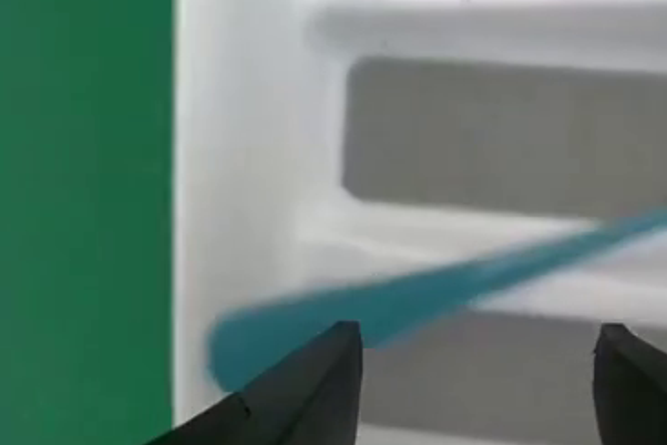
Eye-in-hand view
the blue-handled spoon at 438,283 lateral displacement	Left: 7 mm.
